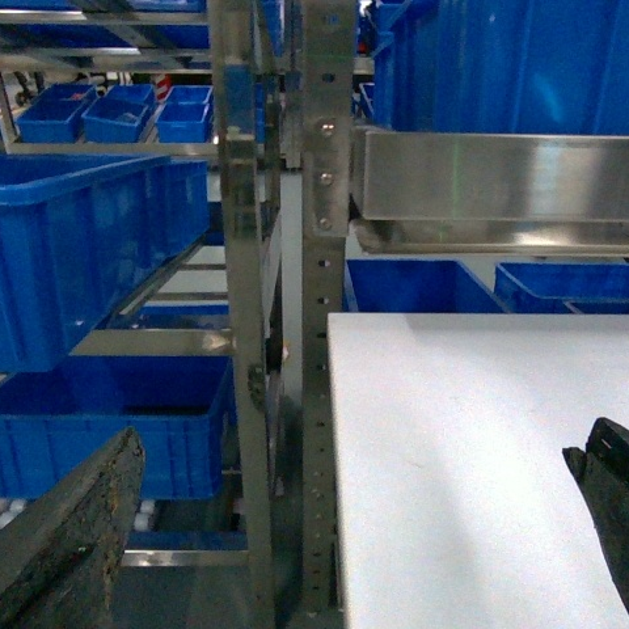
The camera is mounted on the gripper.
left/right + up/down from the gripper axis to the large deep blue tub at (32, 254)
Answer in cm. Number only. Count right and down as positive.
-25.7, 10.7
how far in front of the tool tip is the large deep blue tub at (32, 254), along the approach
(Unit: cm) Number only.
35.2
